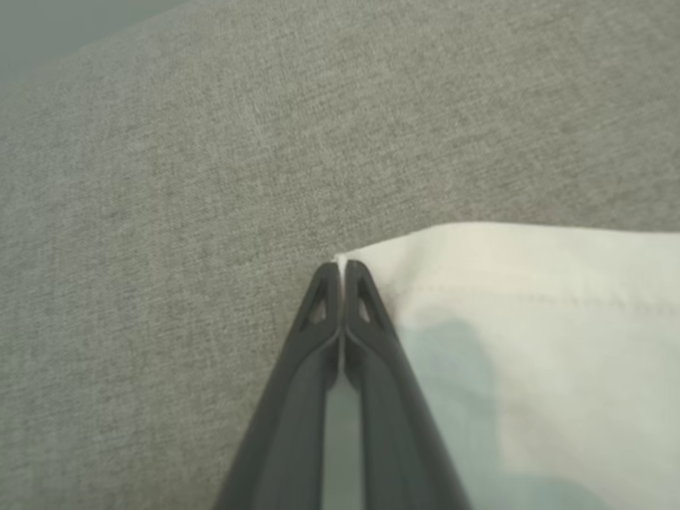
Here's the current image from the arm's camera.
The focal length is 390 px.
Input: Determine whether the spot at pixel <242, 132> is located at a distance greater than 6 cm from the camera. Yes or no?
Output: Yes
